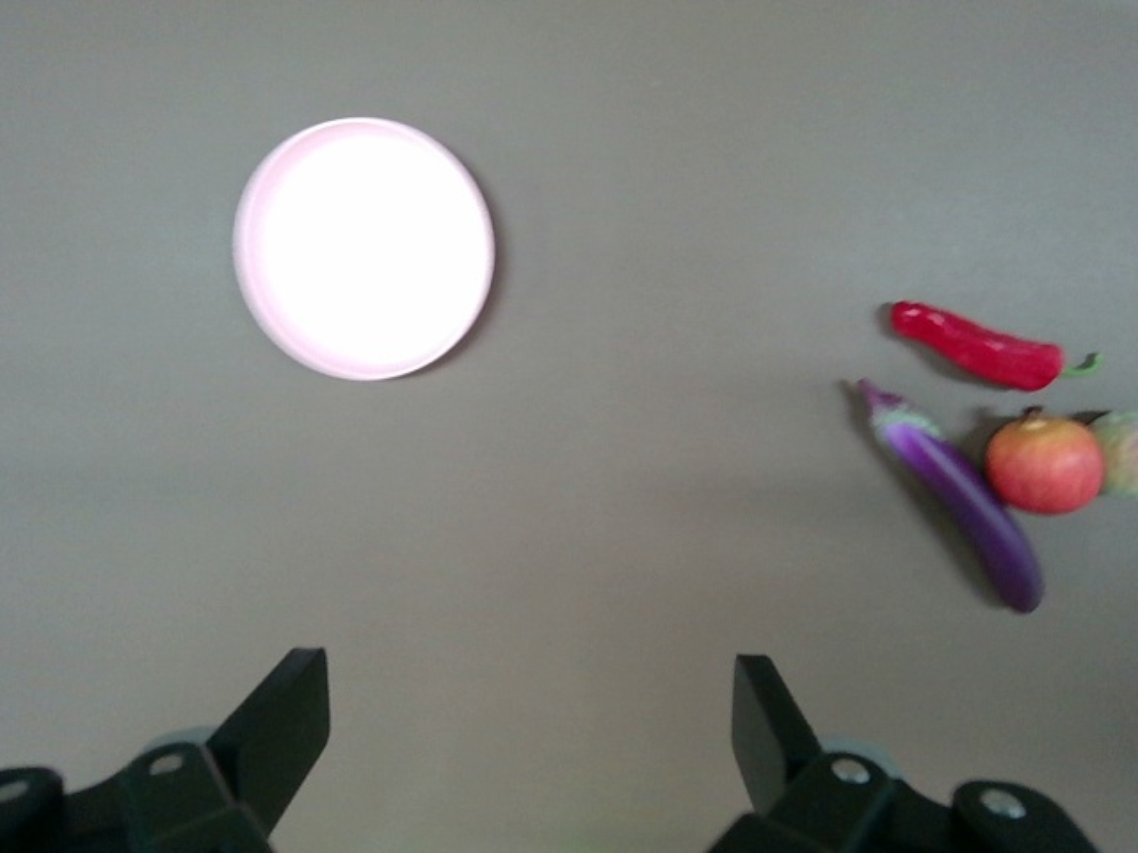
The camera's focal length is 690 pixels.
Edge to edge, the pink plate spans 20.2 cm.
